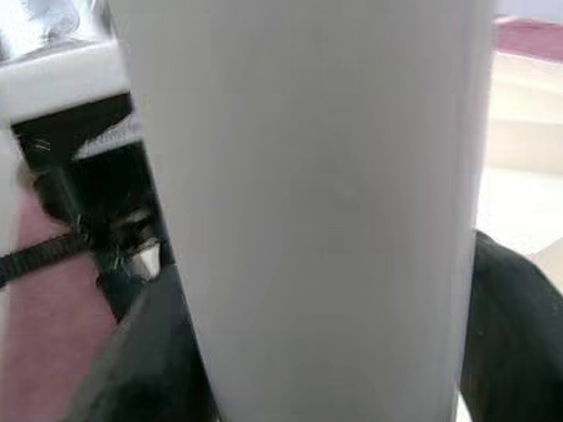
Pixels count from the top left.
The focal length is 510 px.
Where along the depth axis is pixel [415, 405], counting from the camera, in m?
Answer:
Approximately 0.063 metres.
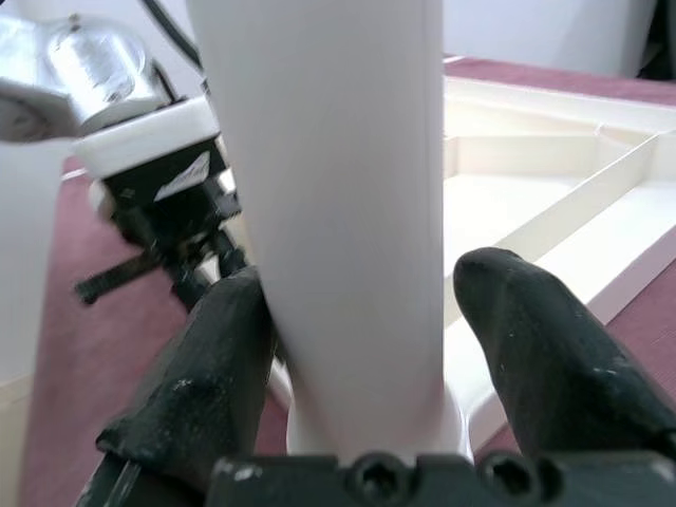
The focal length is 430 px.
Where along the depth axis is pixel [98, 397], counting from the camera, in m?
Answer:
Approximately 0.221 metres.
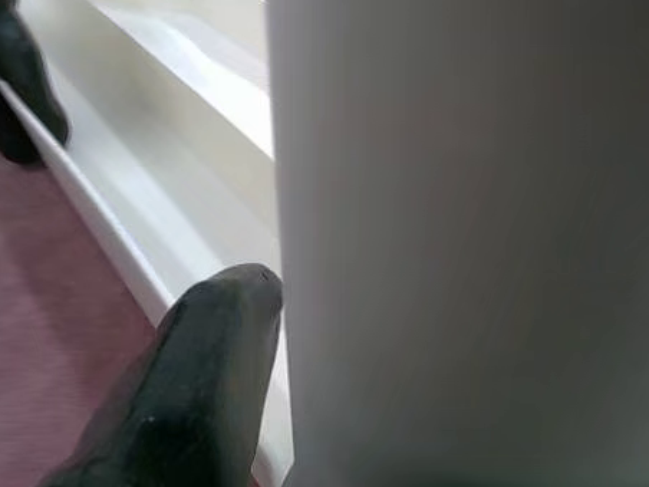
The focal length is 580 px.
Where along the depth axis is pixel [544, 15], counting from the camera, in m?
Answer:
Approximately 0.053 metres.
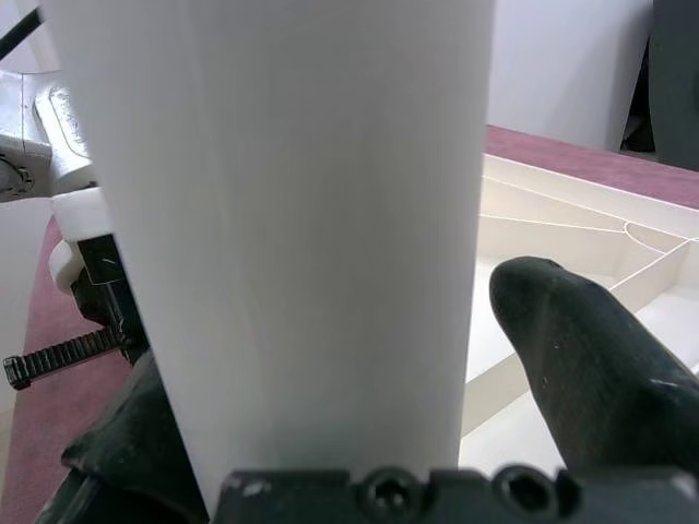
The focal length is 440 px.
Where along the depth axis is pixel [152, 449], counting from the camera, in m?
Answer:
Approximately 0.065 metres.
